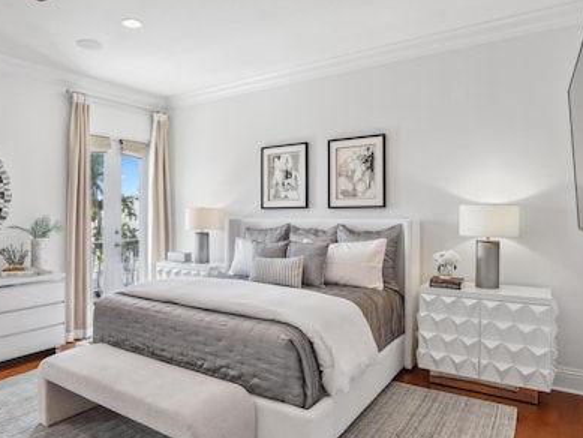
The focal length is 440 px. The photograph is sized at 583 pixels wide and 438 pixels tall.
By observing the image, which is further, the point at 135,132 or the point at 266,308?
the point at 135,132

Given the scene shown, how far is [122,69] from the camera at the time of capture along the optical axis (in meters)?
4.34

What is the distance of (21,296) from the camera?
3.59 metres

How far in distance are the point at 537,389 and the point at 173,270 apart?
3373 millimetres

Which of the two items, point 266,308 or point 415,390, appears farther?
point 415,390

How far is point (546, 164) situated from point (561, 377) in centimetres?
157

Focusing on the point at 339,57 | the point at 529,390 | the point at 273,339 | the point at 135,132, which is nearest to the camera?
the point at 273,339

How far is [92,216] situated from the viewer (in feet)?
15.6

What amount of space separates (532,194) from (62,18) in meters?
3.80

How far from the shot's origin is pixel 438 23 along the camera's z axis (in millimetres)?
3577

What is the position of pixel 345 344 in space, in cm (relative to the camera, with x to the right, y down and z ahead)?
(29, 70, 256)

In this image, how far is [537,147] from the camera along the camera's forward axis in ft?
11.7

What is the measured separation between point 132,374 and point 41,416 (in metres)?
0.84

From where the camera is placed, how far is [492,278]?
3.44 meters

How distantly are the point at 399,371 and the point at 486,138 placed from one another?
200 cm

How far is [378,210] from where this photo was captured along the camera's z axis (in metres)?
4.21

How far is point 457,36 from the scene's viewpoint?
3762 millimetres

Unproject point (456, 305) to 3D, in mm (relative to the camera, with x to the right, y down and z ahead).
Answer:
(1177, 624, 3386)

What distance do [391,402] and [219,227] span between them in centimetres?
257

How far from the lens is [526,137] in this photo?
359 cm

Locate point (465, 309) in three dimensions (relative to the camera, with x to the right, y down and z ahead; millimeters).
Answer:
(1229, 650, 3359)

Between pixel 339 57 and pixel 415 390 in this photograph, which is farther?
pixel 339 57

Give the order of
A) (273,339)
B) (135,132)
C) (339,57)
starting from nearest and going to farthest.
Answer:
(273,339), (339,57), (135,132)
